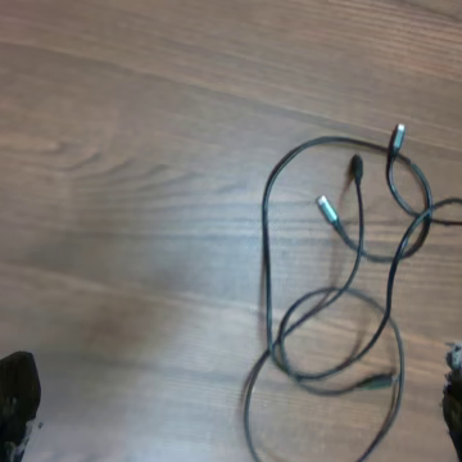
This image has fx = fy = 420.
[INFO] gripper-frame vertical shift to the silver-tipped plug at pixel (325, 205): 4.0 inches down.
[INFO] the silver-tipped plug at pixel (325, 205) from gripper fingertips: 14.6 inches.
